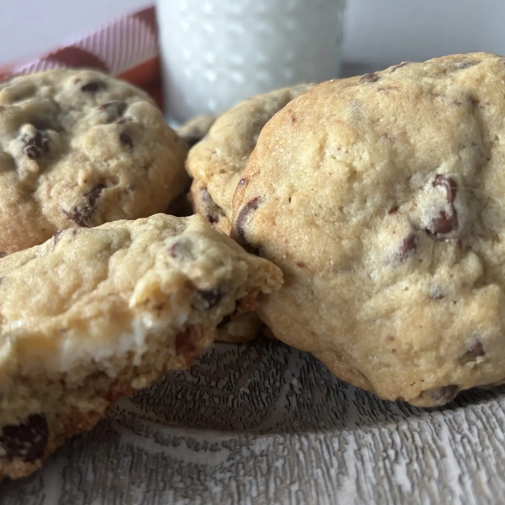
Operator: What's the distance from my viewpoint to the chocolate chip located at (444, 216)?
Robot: 177 mm, roughly.
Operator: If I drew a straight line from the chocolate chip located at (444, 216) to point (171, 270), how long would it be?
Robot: The distance is about 58 mm.
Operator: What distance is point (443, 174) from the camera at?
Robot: Roughly 178 mm.
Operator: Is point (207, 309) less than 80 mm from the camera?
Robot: No
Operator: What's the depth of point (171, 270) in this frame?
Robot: 172 mm, roughly.
